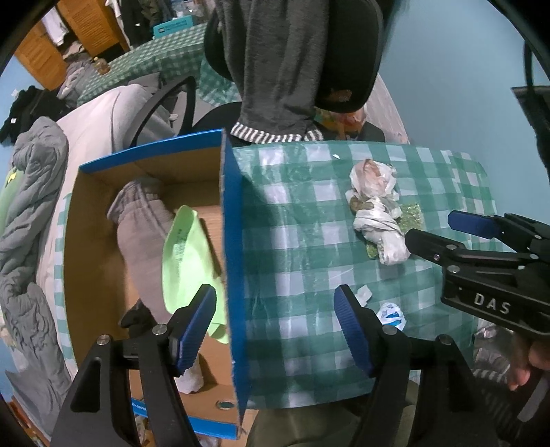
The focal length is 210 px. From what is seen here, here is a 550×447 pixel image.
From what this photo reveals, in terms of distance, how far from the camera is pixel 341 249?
0.894 feet

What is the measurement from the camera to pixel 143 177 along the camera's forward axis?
9.52 inches

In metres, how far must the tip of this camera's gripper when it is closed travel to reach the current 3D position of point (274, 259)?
0.14

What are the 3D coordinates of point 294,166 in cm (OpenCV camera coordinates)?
(3.0, -9.6, 29.4)

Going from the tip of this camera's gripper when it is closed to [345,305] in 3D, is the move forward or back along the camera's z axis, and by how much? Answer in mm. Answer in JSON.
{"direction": "back", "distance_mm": 32}

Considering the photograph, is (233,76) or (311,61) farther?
(233,76)

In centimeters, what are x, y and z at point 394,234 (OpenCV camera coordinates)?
(14.5, 0.3, 22.5)

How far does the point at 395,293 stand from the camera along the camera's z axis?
259 millimetres

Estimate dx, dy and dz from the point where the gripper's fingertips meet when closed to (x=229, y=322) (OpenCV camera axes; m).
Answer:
(-0.034, 0.036, 0.022)

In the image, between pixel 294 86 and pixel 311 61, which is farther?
pixel 294 86

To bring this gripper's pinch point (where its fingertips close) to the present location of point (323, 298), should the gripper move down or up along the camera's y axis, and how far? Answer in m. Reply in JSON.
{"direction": "down", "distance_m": 0.052}

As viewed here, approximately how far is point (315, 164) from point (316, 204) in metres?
0.06

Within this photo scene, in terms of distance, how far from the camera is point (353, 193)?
0.888 feet

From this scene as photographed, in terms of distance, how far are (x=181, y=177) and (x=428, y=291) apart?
40.6 cm

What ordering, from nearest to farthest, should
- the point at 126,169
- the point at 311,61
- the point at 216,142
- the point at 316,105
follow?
1. the point at 216,142
2. the point at 126,169
3. the point at 311,61
4. the point at 316,105

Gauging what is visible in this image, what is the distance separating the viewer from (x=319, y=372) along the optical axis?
0.24m

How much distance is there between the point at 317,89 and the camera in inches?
17.09

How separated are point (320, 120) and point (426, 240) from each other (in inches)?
32.27

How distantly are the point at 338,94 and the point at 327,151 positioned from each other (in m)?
0.27

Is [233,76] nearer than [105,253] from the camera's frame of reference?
No

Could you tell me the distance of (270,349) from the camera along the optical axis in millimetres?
251

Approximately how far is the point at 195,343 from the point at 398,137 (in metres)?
0.84

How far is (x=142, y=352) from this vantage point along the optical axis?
0.06 meters

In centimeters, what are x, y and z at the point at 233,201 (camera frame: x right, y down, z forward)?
(-4.2, -3.2, 21.6)

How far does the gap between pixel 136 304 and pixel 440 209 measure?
1.655 feet

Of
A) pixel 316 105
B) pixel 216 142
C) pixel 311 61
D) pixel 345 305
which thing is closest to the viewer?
pixel 345 305

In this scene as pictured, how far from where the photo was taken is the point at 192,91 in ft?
1.69
